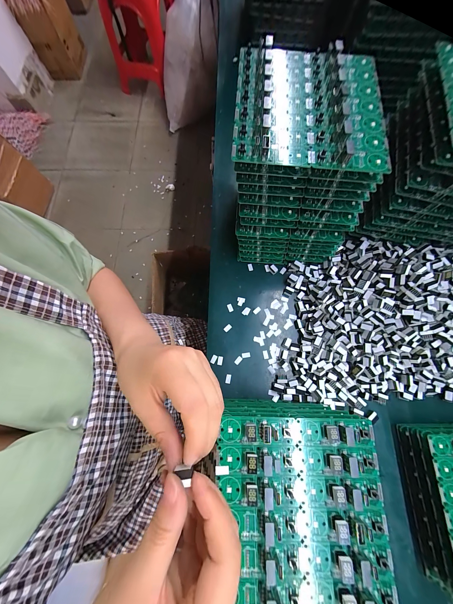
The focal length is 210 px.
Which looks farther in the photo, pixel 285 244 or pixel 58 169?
pixel 58 169

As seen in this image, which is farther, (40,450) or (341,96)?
(341,96)

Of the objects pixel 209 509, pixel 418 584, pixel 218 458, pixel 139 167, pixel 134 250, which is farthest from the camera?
pixel 139 167

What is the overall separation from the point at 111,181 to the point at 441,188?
1388 mm

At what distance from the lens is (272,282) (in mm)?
322

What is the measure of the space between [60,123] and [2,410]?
5.827 feet

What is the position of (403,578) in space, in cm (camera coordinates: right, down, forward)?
(19.1, 29.9, 22.9)

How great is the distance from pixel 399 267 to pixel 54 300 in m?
0.376

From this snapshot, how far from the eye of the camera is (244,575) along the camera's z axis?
15.9 cm

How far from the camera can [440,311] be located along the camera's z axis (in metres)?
0.253

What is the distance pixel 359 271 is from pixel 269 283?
0.118 m

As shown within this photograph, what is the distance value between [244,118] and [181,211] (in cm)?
104.5

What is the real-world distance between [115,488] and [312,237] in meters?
0.394

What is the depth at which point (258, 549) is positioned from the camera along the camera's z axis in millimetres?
163

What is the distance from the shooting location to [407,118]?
25.6 centimetres

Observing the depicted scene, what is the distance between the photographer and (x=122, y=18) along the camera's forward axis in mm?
1118

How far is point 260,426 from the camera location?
0.609 feet

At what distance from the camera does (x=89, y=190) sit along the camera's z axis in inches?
46.04

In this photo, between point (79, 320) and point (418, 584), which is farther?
point (418, 584)

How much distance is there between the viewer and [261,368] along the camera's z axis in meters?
0.289

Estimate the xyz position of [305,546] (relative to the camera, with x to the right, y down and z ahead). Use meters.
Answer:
(0.061, 0.189, 0.164)

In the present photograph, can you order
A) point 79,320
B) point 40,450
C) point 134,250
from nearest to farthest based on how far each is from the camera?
point 40,450
point 79,320
point 134,250

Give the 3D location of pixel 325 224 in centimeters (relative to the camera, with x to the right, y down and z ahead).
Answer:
(11.7, -9.2, 25.3)
